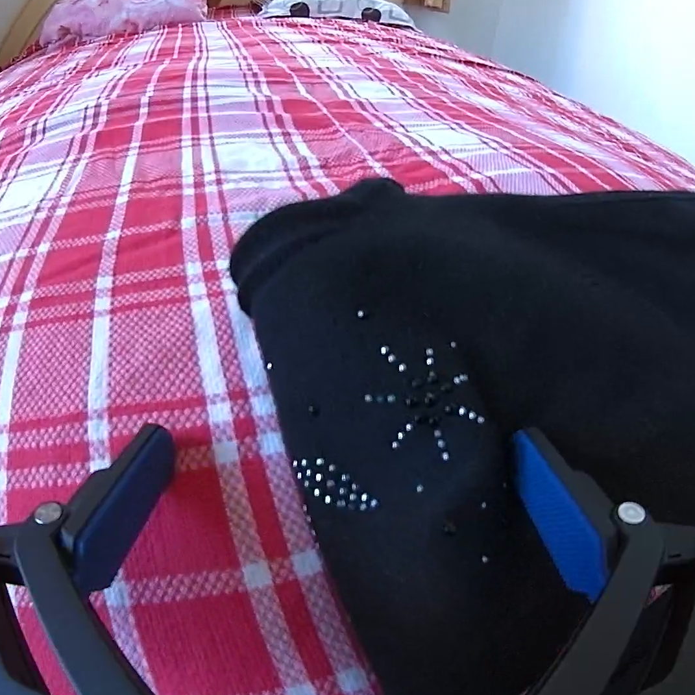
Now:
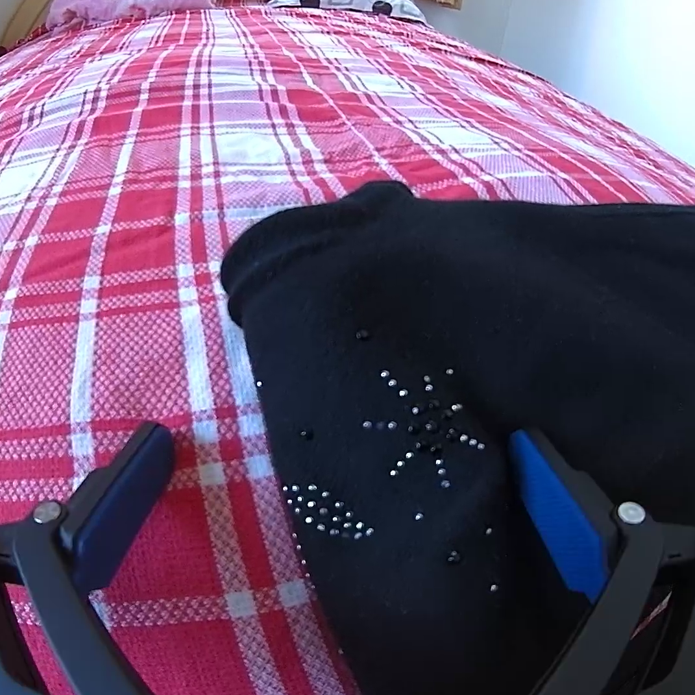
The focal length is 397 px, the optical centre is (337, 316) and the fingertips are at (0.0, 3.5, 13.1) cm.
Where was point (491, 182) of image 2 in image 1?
[480, 179]
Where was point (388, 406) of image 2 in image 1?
[387, 380]
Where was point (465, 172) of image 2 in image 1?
[455, 172]
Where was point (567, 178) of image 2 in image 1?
[554, 173]
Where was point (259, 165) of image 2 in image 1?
[259, 172]
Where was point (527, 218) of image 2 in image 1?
[515, 208]
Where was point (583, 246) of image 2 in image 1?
[566, 235]
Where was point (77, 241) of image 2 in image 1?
[88, 246]
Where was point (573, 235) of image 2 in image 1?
[560, 221]
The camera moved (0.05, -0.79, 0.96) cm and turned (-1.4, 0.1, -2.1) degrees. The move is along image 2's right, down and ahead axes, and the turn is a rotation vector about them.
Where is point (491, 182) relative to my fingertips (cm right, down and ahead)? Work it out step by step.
Match in image 1: (480, 179)
Lens distortion: too large to triangulate
Depth by eye ≈ 22.2 cm
Right of the camera ≈ 9.5 cm
Down from the camera ≈ -8.3 cm
From the fingertips = (right, down, depth) − fingertips = (9.5, -8.3, 22.2) − (0.0, 3.5, 13.1) = (9.5, -11.8, 9.1) cm
Would the fingertips close on that exact spot? no
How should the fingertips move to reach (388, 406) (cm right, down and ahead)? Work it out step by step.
Match in image 1: (387, 380)
Lens distortion: small
With the camera's turn undone = (387, 380) rotated by (1.4, -0.1, 2.1) degrees = (384, 372)
Parallax in y = 372 − 406 = -34 px
Pixels from centre = 372 − 316 = 56 px
Depth = (focal length × move down − pixels from centre × move ahead) / parallax = (397 × (-0.79) − 56 × 0.96) / (-34) = (-313.63 − 53.76) / (-34) = -367.39 / (-34) = 10.8 cm
Right of the camera = (x − centre x) × depth / focal length = (388 − 337) × 10.8 / 397 = 1.4 cm
Down from the camera = (y − centre y) × depth / focal length = (406 − 316) × 10.8 / 397 = 2.4 cm
From the fingertips = (right, down, depth) − fingertips = (1.4, 2.4, 10.8) − (0.0, 3.5, 13.1) = (1.4, -1.1, -2.3) cm
Would the fingertips close on that exact spot? maybe
